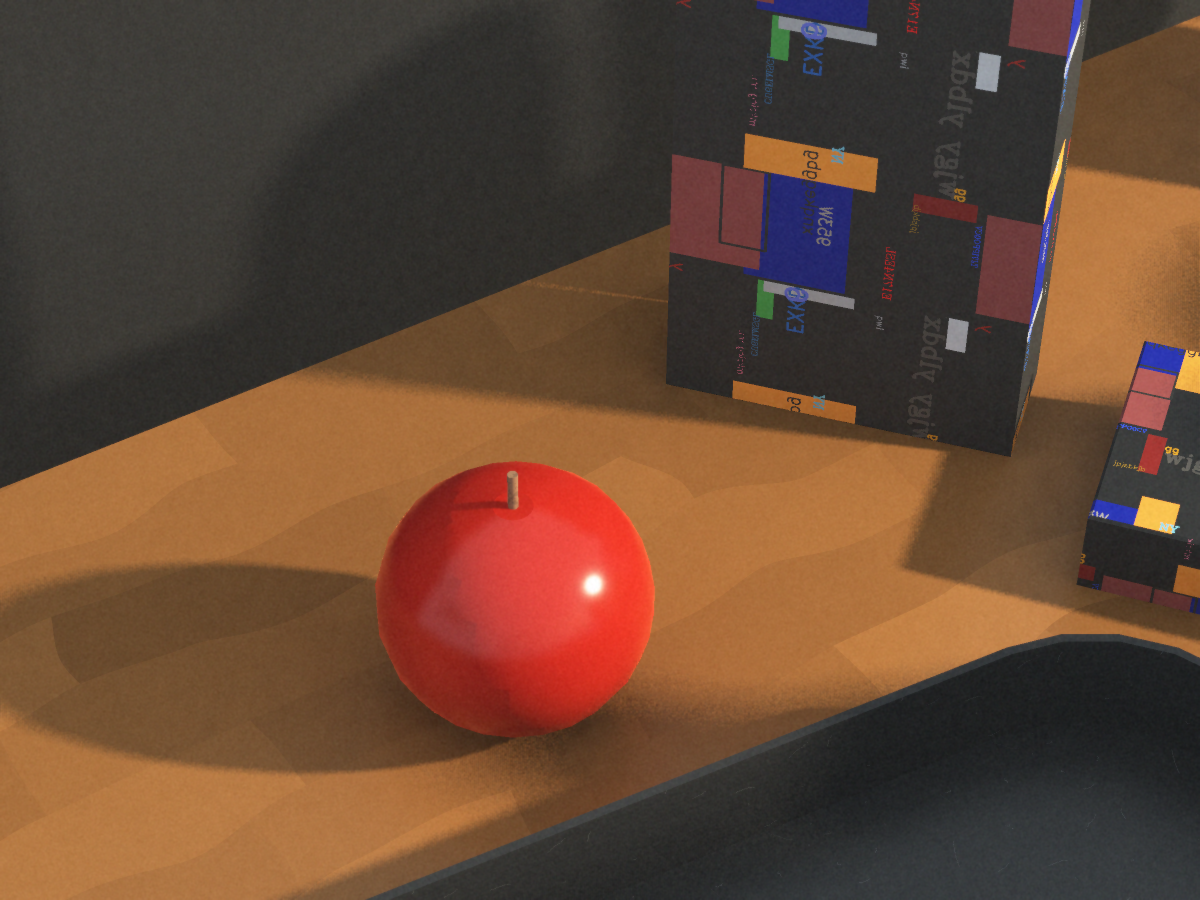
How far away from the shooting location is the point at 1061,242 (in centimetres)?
84.5

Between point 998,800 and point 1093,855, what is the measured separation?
2.7 cm

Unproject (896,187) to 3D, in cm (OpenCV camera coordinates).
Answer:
(7.6, -6.7, 72.7)

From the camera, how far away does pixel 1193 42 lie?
36.28 inches

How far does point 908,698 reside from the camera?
2.196 feet

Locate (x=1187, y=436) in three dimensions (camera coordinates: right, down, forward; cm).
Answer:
(15.4, -0.4, 74.5)

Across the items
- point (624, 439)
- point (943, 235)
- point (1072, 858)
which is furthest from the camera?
point (624, 439)

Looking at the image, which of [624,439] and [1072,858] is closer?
[1072,858]

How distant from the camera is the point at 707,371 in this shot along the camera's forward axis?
78.9cm

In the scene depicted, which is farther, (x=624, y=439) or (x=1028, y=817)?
(x=624, y=439)

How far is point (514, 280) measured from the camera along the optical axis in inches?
42.23

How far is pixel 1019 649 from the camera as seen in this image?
2.228 ft

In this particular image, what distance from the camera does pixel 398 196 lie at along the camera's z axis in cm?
101.4

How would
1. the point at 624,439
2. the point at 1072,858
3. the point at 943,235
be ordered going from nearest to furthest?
the point at 1072,858, the point at 943,235, the point at 624,439

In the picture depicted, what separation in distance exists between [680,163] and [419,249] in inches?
11.98

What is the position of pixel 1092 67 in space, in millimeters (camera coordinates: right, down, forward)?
(157, -122, 911)

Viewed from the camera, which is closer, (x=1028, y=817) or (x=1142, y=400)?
(x=1028, y=817)

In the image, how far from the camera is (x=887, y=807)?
0.681 meters

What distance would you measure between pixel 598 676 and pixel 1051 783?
113 millimetres

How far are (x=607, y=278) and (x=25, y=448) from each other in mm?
259

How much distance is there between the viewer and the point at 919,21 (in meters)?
0.692

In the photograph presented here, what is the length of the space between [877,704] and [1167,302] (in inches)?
8.41

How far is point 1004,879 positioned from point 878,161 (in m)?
0.184
